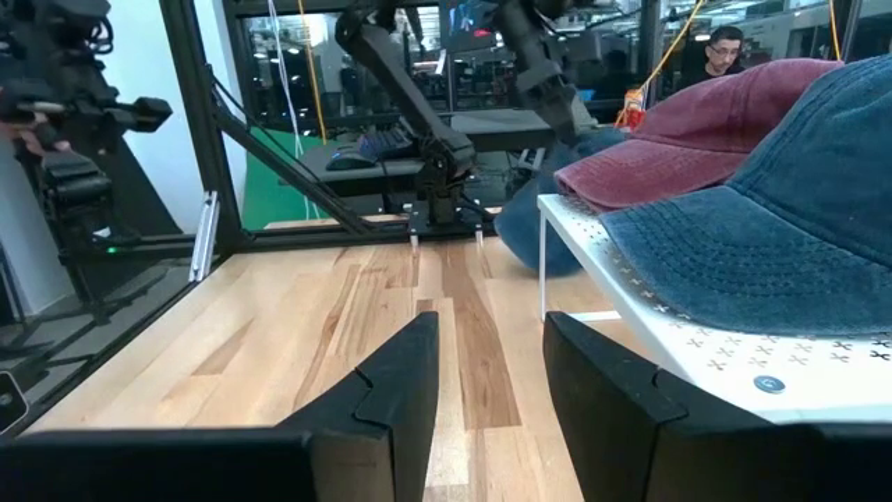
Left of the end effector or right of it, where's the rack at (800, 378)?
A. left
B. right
B.
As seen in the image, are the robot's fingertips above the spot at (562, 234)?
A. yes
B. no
B.
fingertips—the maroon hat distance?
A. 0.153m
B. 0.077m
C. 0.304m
C.
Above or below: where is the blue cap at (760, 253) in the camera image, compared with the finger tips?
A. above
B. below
A.
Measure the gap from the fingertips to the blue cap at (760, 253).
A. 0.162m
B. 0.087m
A.
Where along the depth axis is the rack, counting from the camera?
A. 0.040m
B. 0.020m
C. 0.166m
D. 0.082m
C.
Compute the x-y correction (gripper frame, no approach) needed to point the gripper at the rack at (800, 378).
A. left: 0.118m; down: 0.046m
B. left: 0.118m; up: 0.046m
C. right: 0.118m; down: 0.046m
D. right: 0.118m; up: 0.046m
C.
